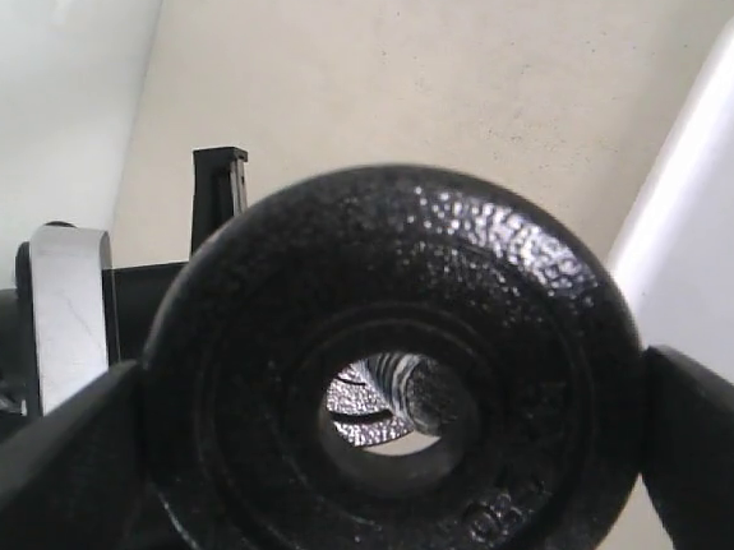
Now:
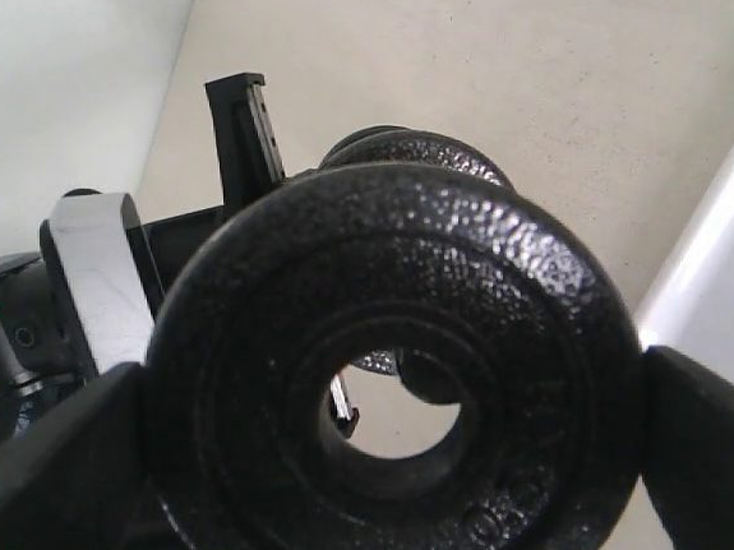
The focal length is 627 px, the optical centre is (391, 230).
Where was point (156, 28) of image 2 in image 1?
[124, 40]
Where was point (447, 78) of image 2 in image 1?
[396, 77]
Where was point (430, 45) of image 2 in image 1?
[380, 43]
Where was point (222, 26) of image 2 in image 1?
[188, 34]
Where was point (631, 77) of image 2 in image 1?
[569, 67]
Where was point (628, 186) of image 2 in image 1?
[571, 181]
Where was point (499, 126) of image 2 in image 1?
[447, 124]
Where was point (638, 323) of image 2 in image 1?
hidden
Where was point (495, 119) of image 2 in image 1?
[443, 117]
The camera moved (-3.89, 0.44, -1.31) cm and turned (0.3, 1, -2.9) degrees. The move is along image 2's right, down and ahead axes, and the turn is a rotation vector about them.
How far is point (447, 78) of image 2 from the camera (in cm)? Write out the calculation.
Match in image 1: (396, 77)
Lens distortion: small
With the camera's turn undone = (396, 77) rotated by (-0.3, -1, 2.9) degrees = (393, 81)
Shift in x = 393 - 447 = -54 px
Pixels from centre = 393 - 391 = 2 px
Depth = (focal length * move right - pixels from centre * move ahead) / shift = (627 * (-3.89) - 2 * (-1.31)) / (-54) = (-2439.03 - (-2.62)) / (-54) = -2436.41 / (-54) = 45.1 cm
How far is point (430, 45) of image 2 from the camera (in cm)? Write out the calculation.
Match in image 1: (380, 43)
Lens distortion: small
With the camera's turn undone = (380, 43) rotated by (-0.3, -1, 2.9) degrees = (378, 46)
Shift in x = 378 - 430 = -52 px
Pixels from centre = 378 - 391 = -13 px
Depth = (focal length * move right - pixels from centre * move ahead) / shift = (627 * (-3.89) - (-13) * (-1.31)) / (-52) = (-2439.03 - 17.03) / (-52) = -2456.06 / (-52) = 47.2 cm
